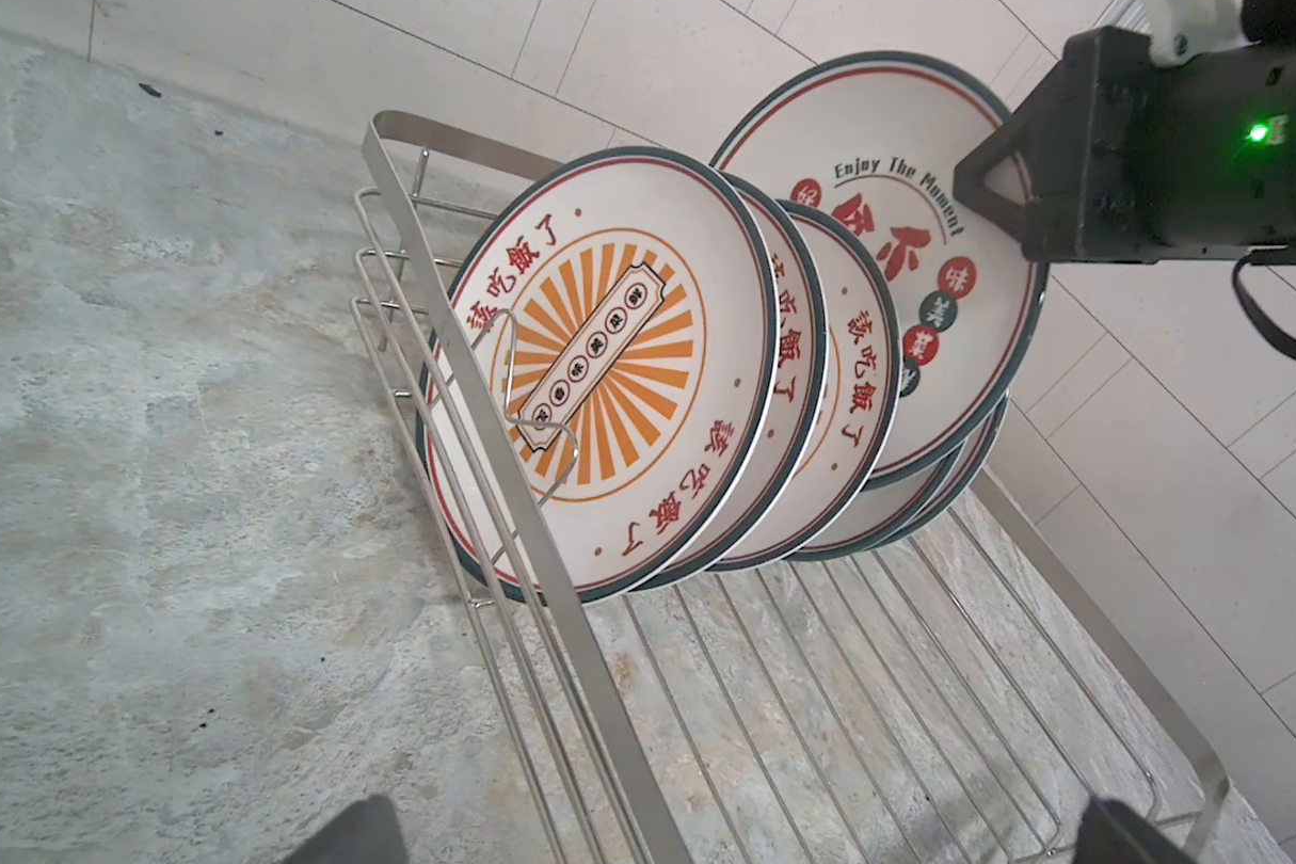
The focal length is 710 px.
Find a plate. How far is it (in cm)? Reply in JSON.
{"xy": [851, 143], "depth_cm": 36.2}
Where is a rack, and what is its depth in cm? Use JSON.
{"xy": [816, 752], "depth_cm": 36.0}
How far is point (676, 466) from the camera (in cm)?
27.0
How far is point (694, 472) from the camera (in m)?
0.26
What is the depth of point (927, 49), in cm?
70.8
